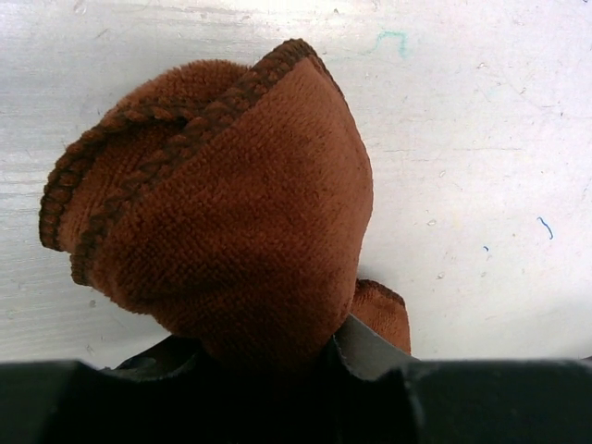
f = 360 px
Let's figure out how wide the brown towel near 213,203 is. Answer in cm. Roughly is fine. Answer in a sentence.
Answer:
The breadth of the brown towel near 213,203 is about 8 centimetres.
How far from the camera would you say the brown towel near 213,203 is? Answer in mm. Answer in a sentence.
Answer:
Measured from the camera, the brown towel near 213,203 is 73 millimetres away.
